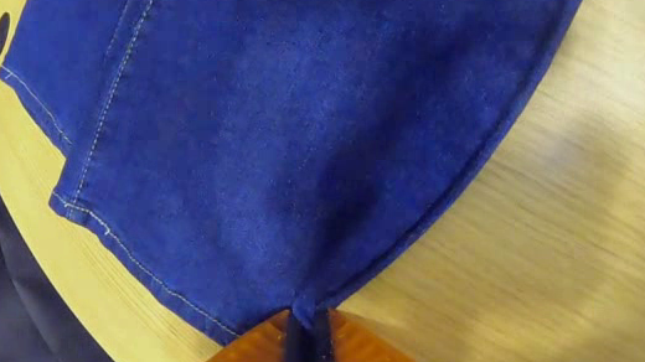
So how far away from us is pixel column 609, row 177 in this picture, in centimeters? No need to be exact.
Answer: 11 cm
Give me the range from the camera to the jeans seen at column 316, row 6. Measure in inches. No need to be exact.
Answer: 5 in
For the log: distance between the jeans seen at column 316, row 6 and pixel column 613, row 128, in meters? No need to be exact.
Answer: 0.12 m
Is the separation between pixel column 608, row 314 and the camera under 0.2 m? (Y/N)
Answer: Y
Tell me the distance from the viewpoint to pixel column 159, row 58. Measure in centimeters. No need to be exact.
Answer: 17 cm
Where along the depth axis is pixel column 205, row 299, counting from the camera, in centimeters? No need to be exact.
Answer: 18 cm
